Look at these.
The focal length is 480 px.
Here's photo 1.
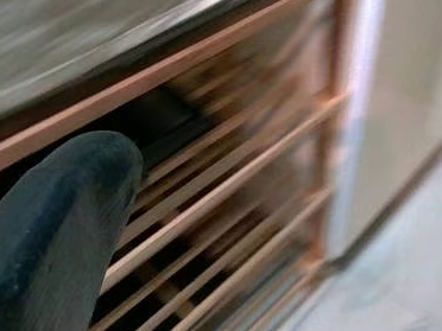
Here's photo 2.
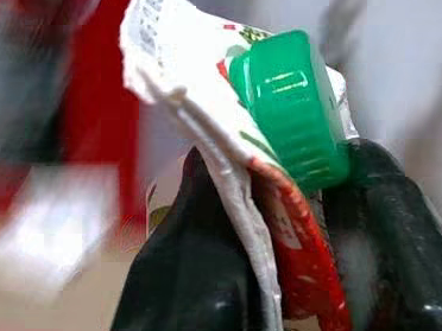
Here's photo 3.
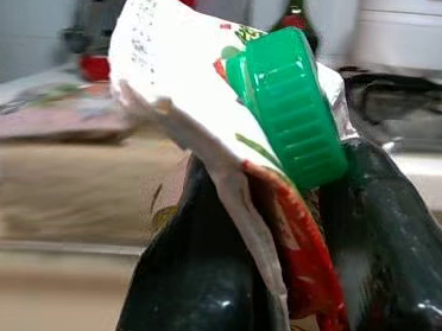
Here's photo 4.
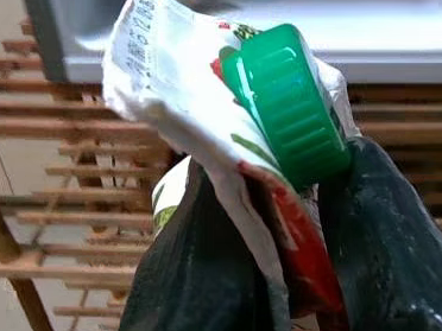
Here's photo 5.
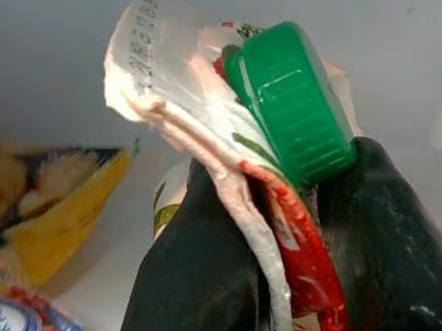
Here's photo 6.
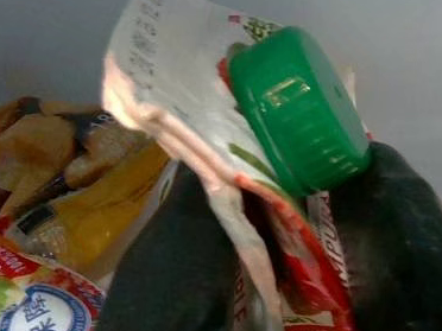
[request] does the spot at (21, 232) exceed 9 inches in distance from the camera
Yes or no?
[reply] No
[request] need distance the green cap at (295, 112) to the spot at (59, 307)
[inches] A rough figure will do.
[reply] About 3 inches
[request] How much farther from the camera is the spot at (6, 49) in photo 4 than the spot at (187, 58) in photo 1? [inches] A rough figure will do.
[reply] 4 inches
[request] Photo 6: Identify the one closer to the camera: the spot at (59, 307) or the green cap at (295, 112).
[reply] The green cap at (295, 112)
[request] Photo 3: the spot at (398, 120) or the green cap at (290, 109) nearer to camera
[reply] The green cap at (290, 109)
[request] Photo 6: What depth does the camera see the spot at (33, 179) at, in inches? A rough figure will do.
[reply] About 6 inches
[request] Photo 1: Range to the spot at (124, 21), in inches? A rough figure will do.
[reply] About 13 inches
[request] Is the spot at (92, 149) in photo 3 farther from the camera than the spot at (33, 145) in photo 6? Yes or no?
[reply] Yes
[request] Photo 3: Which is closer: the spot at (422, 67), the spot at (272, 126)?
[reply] The spot at (272, 126)
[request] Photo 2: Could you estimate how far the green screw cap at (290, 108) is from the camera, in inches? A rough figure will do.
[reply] About 3 inches
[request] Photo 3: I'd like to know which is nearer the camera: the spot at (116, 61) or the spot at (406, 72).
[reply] The spot at (116, 61)
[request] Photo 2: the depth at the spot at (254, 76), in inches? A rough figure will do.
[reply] About 3 inches
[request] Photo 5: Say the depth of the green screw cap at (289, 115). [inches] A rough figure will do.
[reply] About 3 inches
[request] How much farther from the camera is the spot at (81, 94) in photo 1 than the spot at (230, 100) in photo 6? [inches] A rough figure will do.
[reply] 11 inches
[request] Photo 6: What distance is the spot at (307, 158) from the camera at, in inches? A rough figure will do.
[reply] About 3 inches
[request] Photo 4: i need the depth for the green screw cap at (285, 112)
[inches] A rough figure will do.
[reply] About 3 inches
